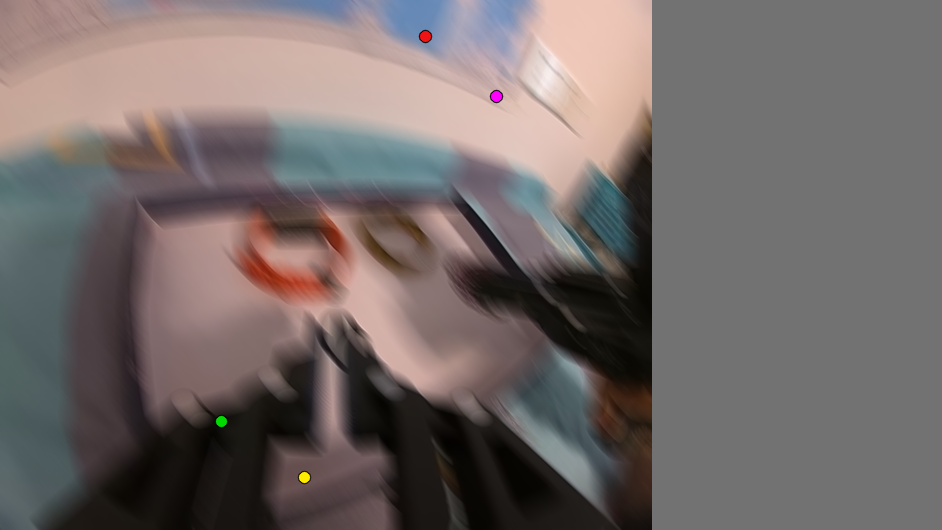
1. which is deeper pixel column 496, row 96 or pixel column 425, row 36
Pixel column 496, row 96 is the more distant one.
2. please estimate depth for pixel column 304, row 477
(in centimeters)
Somewhere near 11.0cm.
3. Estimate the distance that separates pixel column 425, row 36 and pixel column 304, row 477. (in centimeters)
approx 38.5cm
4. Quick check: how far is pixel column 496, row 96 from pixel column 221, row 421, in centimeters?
About 45.4cm apart.
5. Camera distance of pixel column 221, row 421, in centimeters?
Somewhere near 6.9cm.
